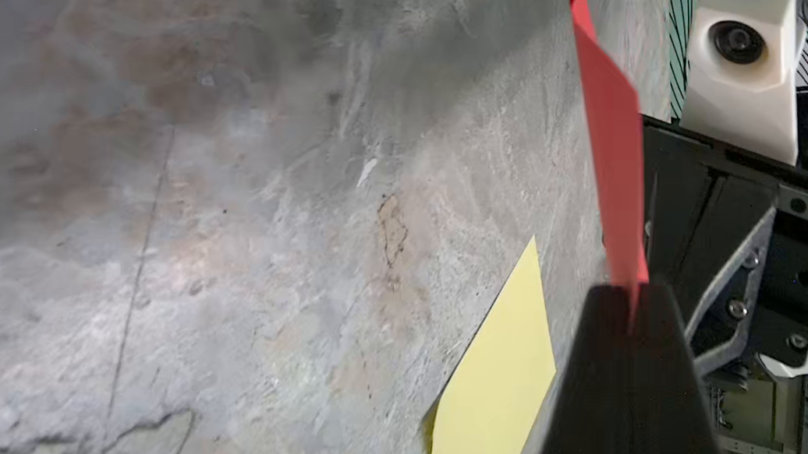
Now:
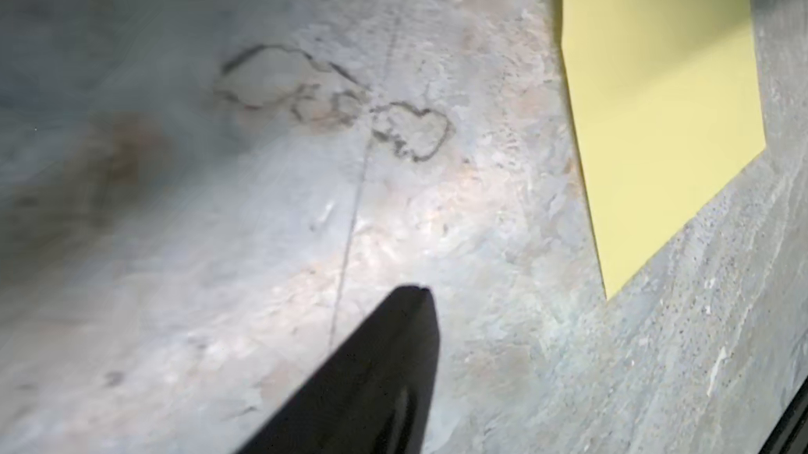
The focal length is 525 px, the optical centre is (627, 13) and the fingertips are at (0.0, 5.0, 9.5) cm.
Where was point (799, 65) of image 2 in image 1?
[543, 160]
